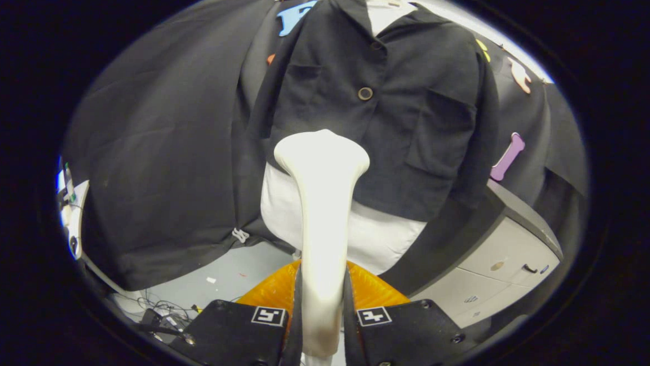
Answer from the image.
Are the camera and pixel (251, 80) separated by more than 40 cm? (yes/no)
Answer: Yes
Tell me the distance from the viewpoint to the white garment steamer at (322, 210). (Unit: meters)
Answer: ~0.138 m
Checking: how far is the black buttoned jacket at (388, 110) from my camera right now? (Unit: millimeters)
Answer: ~256 mm
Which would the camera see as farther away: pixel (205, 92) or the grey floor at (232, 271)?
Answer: The grey floor at (232, 271)
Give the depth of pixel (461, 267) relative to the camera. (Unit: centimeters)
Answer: ~24.1 cm
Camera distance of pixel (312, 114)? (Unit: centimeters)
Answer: ~29.7 cm
